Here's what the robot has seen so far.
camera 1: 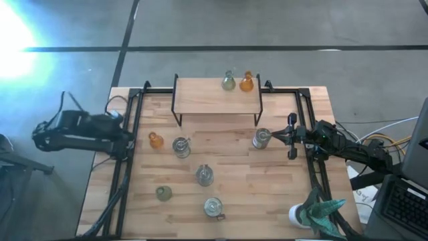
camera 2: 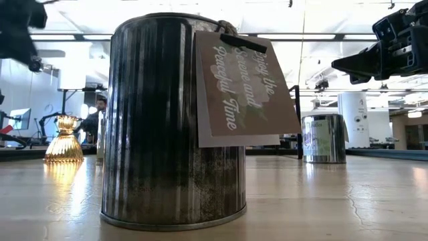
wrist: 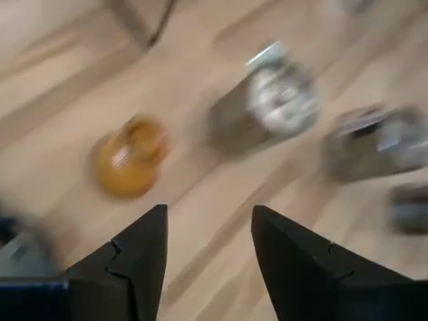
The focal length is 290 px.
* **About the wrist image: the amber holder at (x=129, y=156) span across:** 65 millimetres
